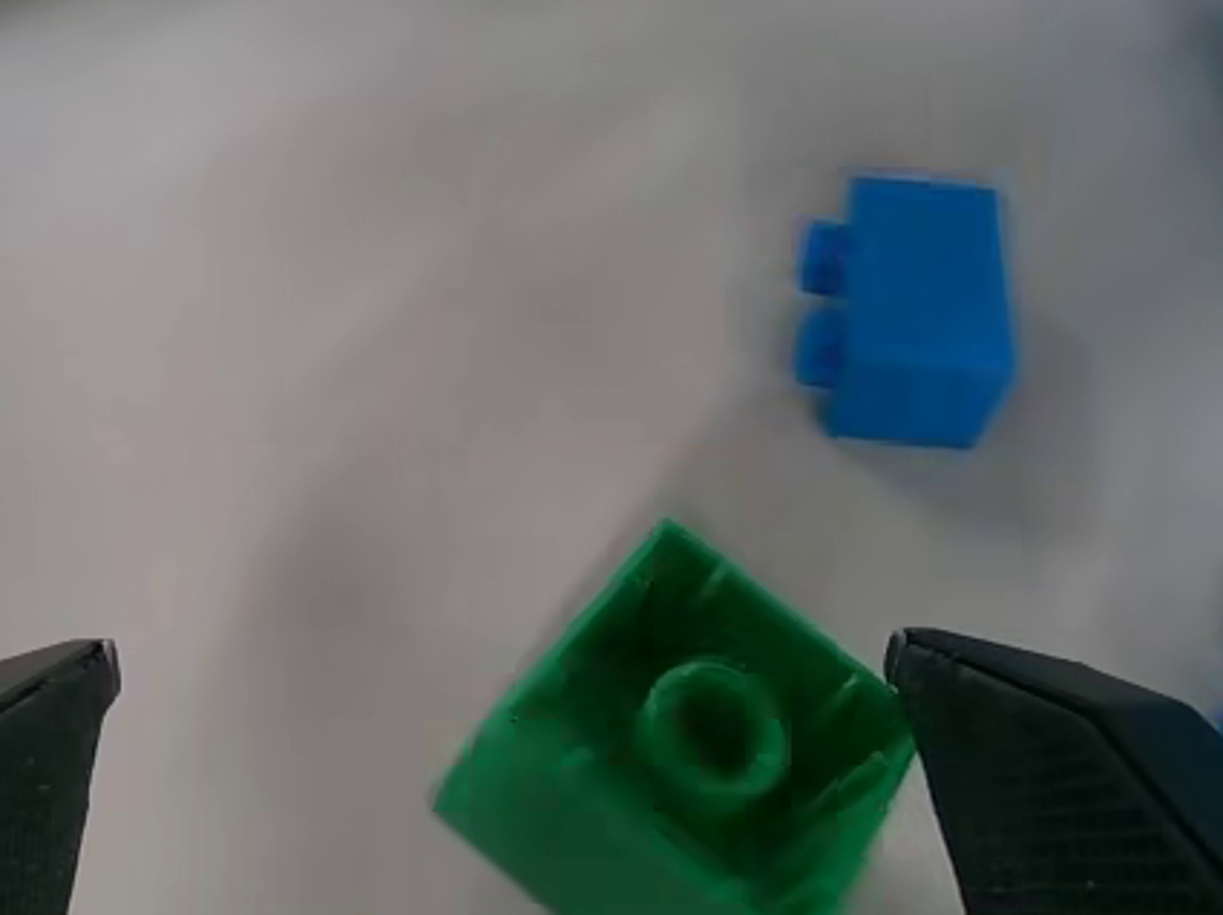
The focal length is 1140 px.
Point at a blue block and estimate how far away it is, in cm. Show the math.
Pixel: (913, 312)
Endpoints: (902, 443), (911, 176)
Size in pixels = √((911 − 902)² + (443 − 176)²) = 267 px
Physical size ≈ 3.4 cm
Depth = focal length × physical size / size in pixels = 1140 × 3.4 / 267 = 14.5 cm
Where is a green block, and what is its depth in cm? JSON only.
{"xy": [689, 769], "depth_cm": 10.6}
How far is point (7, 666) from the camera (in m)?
0.091
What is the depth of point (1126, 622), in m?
0.125
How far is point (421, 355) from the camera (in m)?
0.154
